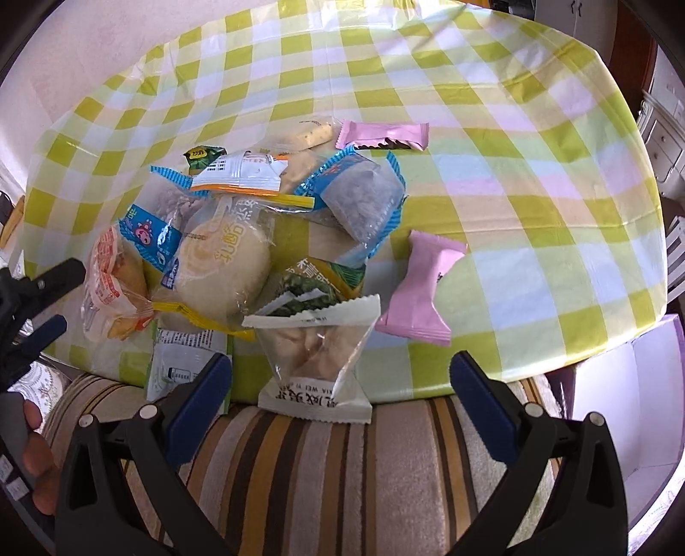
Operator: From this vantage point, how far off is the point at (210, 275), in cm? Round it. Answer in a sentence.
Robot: From the viewpoint of this photo, the point at (210, 275) is 14 cm away.
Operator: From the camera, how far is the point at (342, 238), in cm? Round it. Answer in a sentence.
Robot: Measured from the camera, the point at (342, 238) is 18 cm away.
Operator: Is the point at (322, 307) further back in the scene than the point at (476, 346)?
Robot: no
